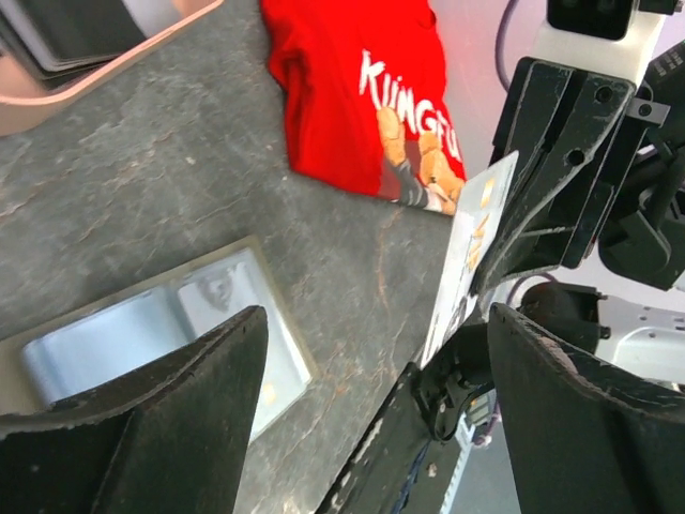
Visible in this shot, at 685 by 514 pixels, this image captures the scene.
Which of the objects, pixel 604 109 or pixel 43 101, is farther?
pixel 604 109

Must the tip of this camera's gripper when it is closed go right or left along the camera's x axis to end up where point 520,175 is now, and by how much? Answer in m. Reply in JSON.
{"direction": "right", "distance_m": 0.076}

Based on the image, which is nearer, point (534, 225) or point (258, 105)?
point (534, 225)

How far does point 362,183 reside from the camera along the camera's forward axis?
0.41m

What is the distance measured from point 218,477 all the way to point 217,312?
15.4cm

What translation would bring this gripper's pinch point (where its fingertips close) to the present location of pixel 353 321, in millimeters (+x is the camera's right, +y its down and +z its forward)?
(-1, 32, 220)

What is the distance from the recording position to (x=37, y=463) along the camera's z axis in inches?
2.08

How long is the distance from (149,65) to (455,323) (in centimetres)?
22.3

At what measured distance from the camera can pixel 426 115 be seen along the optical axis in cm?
56.0

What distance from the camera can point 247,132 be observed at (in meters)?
0.32

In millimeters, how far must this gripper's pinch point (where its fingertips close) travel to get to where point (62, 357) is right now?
129

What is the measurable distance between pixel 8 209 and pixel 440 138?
485 mm

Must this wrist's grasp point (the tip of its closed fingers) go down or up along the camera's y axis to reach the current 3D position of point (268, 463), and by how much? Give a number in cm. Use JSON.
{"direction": "down", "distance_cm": 10.0}

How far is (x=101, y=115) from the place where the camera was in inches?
9.55

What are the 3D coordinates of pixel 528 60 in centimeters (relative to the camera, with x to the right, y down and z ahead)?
(9.8, -10.3, 23.5)

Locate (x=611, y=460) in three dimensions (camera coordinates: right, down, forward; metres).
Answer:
(0.041, 0.031, 0.066)

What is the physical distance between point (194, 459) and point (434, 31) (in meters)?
0.65

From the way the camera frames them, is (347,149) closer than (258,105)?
No

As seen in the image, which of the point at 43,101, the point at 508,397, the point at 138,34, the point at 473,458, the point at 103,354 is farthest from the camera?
the point at 473,458

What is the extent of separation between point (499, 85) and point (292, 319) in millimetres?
509

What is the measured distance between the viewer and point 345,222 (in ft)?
1.29

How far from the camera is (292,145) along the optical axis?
13.80 inches

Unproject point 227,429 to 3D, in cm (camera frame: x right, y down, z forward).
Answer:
(-2.7, 4.1, 11.1)

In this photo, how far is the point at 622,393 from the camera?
0.07 m

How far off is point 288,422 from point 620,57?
0.901 feet

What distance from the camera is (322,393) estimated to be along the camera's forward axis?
32.2 cm

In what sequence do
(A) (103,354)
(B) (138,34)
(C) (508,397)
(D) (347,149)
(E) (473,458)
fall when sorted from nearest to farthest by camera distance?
(C) (508,397) < (A) (103,354) < (B) (138,34) < (D) (347,149) < (E) (473,458)
